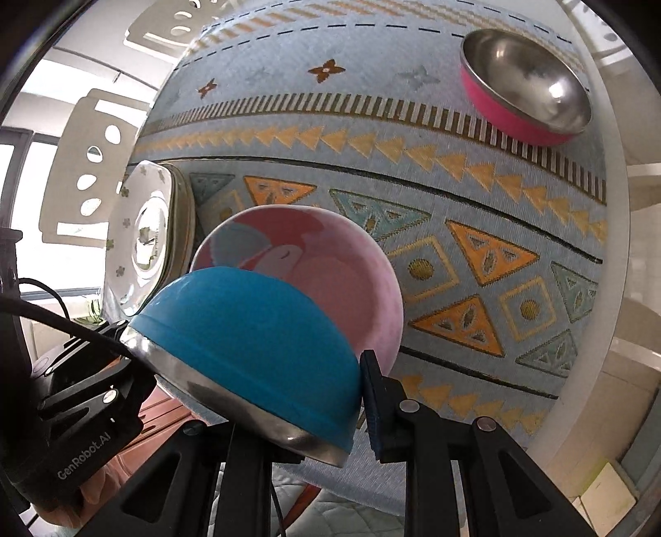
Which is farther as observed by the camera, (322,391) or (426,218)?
(426,218)

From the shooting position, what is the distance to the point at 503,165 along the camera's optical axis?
15.9cm

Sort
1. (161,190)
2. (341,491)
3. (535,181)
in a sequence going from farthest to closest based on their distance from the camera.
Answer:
1. (161,190)
2. (341,491)
3. (535,181)

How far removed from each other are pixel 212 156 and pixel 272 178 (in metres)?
0.10

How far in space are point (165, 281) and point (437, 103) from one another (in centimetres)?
31.5

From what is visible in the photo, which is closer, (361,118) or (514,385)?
(514,385)

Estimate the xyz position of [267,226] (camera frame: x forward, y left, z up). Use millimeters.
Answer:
(162, 44, 44)

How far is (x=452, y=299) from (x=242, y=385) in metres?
0.17

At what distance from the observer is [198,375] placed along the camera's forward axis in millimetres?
60

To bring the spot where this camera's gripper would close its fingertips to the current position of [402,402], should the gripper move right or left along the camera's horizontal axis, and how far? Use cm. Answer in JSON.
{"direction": "right", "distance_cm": 2.2}

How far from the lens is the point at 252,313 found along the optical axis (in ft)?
0.25

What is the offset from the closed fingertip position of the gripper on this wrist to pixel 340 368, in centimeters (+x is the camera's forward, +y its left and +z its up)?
(-4.1, -0.1, 0.9)

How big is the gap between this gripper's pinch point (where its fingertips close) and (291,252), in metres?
0.10

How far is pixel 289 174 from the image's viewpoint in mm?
218

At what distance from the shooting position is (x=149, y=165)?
22.1 centimetres

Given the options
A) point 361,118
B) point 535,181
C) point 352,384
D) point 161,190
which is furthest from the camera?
point 161,190

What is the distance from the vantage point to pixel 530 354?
0.16 metres

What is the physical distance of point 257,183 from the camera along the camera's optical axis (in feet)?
0.75

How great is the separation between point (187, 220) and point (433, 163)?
0.24m

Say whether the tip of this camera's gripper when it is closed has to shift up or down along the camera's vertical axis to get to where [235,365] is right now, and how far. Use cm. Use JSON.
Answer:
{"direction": "up", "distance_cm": 1.7}

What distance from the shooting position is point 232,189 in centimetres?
23.9

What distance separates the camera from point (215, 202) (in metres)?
0.25

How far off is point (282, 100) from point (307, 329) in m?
0.26

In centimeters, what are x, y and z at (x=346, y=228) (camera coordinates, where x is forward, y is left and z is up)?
(14.8, -0.8, 3.8)

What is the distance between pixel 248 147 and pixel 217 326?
0.24 meters

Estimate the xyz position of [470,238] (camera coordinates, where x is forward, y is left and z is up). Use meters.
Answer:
(0.174, -0.107, 0.042)

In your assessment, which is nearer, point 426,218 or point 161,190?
point 426,218
